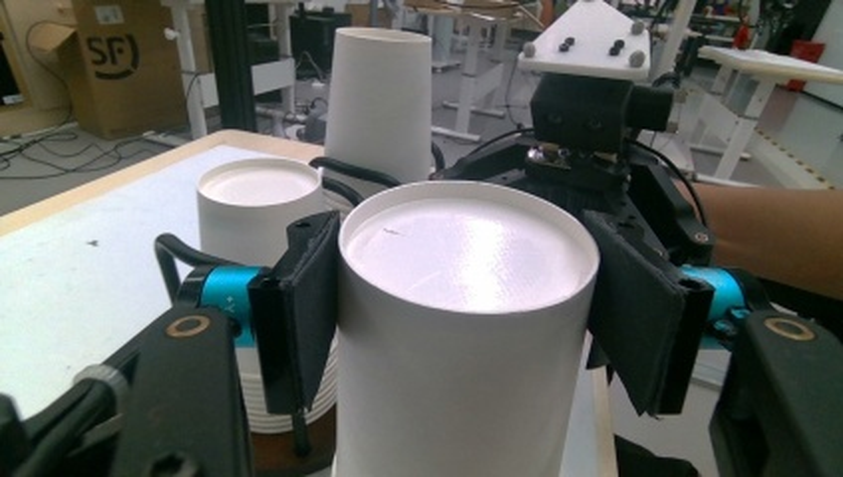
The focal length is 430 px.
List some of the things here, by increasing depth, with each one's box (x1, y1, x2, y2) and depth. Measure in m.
brown cardboard box: [187, 6, 213, 74]; 2.002 m
brown cardboard box: [32, 0, 187, 139]; 2.144 m

